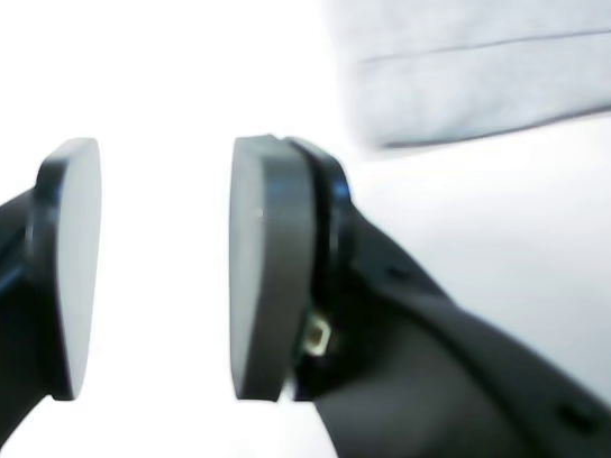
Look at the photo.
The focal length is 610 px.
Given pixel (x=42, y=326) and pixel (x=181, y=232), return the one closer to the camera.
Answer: pixel (x=42, y=326)
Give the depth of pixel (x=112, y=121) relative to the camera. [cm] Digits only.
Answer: 18.5
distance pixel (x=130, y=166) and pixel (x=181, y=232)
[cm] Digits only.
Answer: 2.7
